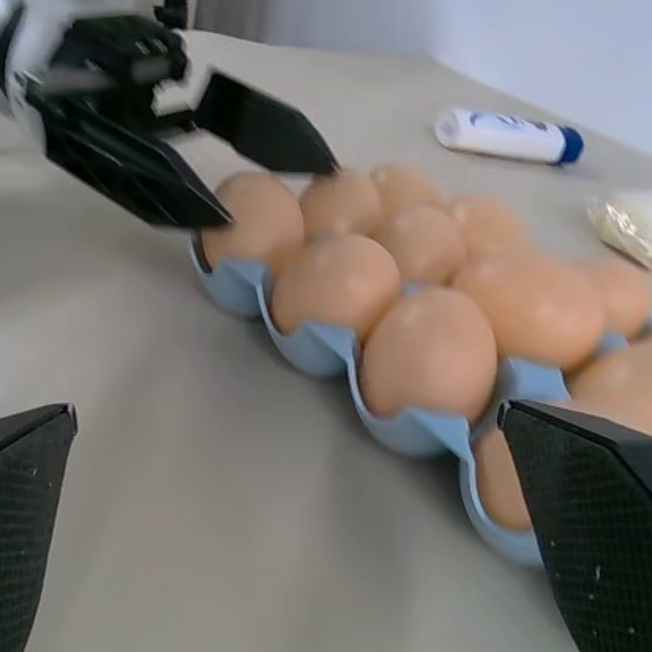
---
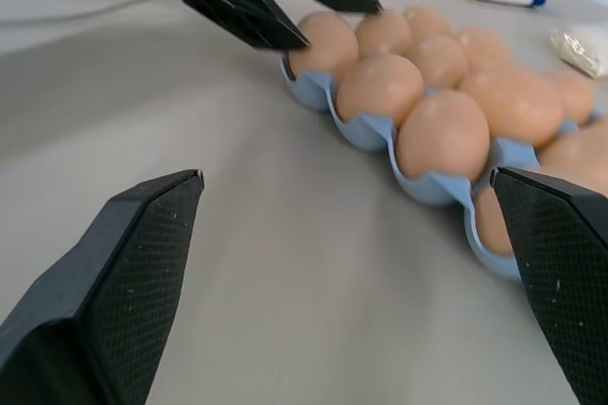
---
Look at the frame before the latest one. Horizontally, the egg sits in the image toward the right.
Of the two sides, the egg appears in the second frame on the right.
